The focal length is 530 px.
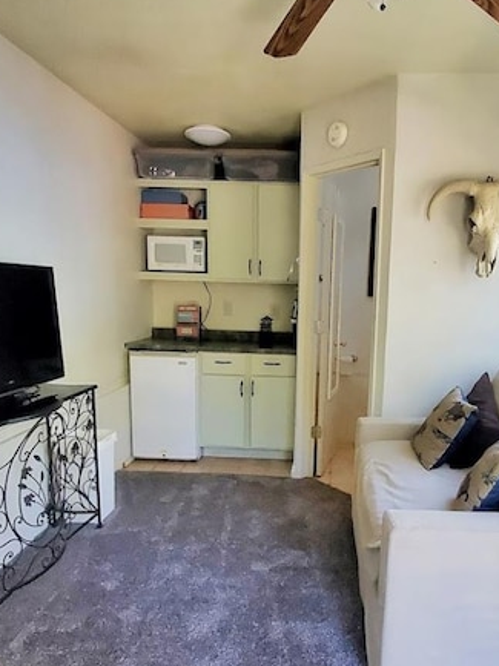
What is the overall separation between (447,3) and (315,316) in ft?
6.30

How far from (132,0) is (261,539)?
8.21ft

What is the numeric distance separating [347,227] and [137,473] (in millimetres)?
3140

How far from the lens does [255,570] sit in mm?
2413

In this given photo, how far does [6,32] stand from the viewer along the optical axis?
105 inches

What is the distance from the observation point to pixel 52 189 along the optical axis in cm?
312

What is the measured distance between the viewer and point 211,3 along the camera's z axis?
2247 mm

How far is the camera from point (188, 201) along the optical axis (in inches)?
168

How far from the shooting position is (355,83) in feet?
10.2

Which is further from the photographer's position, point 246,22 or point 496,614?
point 246,22

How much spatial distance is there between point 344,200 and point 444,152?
2386 mm

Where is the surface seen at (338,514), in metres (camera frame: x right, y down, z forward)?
(0.54, 1.11, 3.03)

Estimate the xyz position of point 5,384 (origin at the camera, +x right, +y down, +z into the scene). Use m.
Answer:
(-1.03, 0.24, 2.34)

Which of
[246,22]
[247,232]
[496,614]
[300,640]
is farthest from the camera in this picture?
[247,232]

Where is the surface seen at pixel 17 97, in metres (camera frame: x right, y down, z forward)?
(-1.10, -1.12, 2.81)

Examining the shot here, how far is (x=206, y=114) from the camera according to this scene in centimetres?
370

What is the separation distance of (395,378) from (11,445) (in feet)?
6.81

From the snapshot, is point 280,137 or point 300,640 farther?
point 280,137

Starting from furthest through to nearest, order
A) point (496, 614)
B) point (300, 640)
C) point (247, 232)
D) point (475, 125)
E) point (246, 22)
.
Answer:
point (247, 232) → point (475, 125) → point (246, 22) → point (300, 640) → point (496, 614)

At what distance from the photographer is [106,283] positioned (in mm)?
3767

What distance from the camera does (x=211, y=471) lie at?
12.6ft

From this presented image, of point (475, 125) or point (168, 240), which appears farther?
point (168, 240)

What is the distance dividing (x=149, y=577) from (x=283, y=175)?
2974 mm
